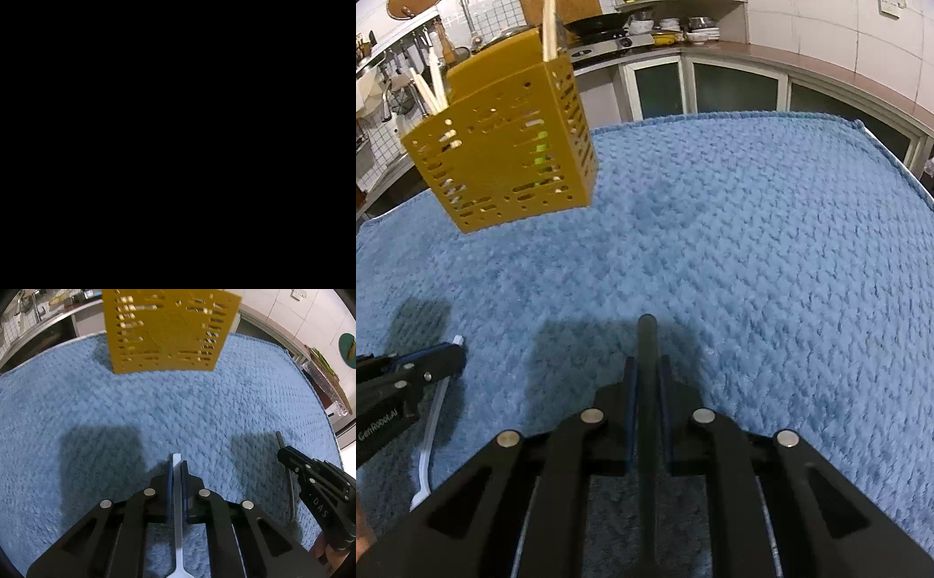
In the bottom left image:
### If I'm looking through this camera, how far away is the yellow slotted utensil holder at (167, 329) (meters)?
Around 0.127 m.

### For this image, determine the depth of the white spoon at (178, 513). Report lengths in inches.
Around 4.3 in.

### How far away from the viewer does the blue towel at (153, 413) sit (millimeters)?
Around 153 mm.

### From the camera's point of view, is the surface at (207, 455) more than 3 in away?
Yes.

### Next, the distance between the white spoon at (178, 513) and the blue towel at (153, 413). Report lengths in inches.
Around 4.2 in.

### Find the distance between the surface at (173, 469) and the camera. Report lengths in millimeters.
Around 124 mm.

